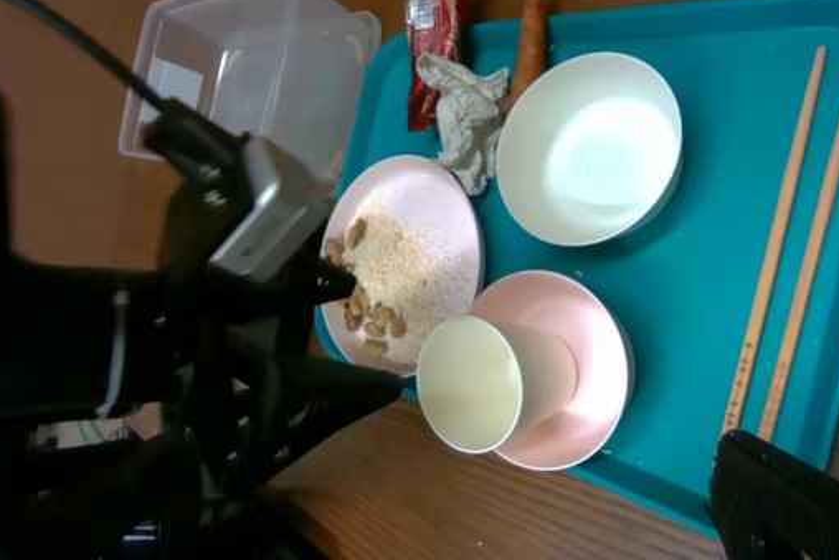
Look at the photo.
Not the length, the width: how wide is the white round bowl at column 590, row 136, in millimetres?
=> Around 112 millimetres across.
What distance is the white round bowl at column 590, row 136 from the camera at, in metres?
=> 0.357 metres or so.
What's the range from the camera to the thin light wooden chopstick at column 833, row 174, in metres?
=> Approximately 0.279 metres.
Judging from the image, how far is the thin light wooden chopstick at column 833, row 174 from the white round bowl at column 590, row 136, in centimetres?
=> About 13.9 centimetres apart.
